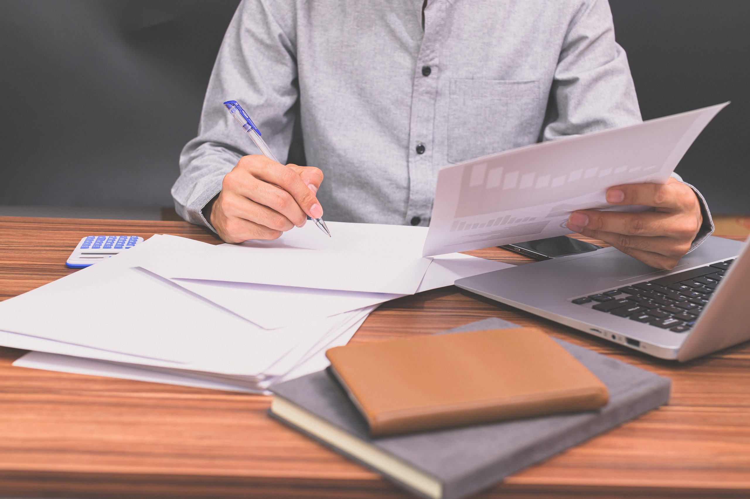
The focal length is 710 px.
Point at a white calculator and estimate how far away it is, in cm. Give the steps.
Location: (99, 249)
Endpoints: (65, 262), (142, 237)
Span in pixels = √((142 − 65)² + (262 − 237)²) = 81 px
True span ≈ 8.9 cm
Distance from the camera = focal length × true span ÷ span in pixels = 710 × 8.9 ÷ 81 = 78.0 cm
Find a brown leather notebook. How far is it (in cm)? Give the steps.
Location: (463, 379)
Endpoints: (339, 381), (598, 379)
Span in pixels = √((598 − 339)² + (381 − 379)²) = 259 px
True span ≈ 16.6 cm
Distance from the camera = focal length × true span ÷ span in pixels = 710 × 16.6 ÷ 259 = 45.5 cm
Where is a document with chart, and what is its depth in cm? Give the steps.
Location: (553, 181)
Endpoints: (427, 235), (726, 104)
Span in pixels = √((726 − 427)² + (235 − 104)²) = 326 px
True span ≈ 29.0 cm
Distance from the camera = focal length × true span ÷ span in pixels = 710 × 29.0 ÷ 326 = 63.2 cm
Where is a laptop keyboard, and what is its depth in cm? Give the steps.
Location: (662, 297)
Endpoints: (575, 303), (718, 284)
Span in pixels = √((718 − 575)² + (303 − 284)²) = 144 px
True span ≈ 12.8 cm
Distance from the camera = focal length × true span ÷ span in pixels = 710 × 12.8 ÷ 144 = 63.1 cm
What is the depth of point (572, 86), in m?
1.109
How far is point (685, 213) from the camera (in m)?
0.712
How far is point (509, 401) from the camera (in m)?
0.442
